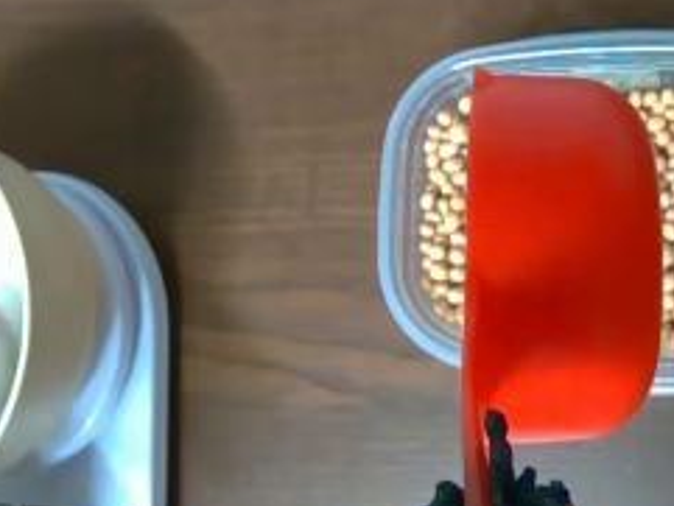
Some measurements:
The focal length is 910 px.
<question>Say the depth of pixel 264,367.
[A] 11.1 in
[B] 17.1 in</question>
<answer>B</answer>
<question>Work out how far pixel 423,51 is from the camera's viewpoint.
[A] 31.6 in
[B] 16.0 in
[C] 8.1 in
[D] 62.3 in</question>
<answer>B</answer>
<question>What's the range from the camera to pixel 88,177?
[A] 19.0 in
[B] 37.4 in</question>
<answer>A</answer>
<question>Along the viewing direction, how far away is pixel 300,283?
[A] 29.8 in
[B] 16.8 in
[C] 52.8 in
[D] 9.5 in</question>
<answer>B</answer>
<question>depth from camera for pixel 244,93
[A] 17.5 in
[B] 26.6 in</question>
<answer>A</answer>
